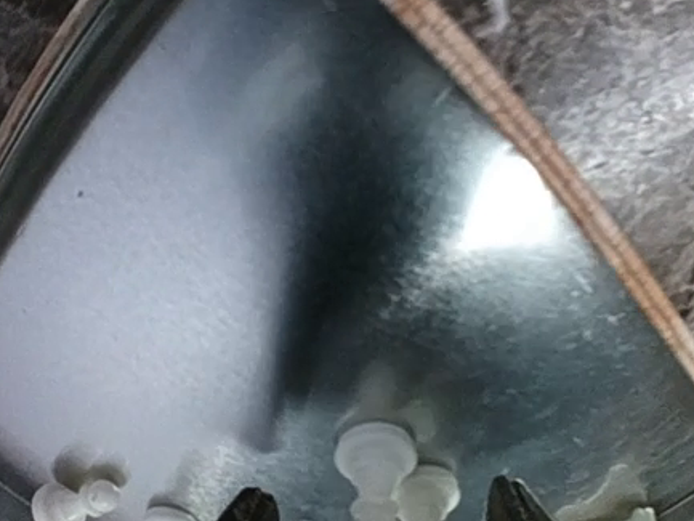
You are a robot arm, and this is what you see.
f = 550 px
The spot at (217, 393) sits 10.4 cm from the camera.
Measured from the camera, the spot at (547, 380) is 9.7 cm away.
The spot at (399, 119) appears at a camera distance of 7.5 cm.
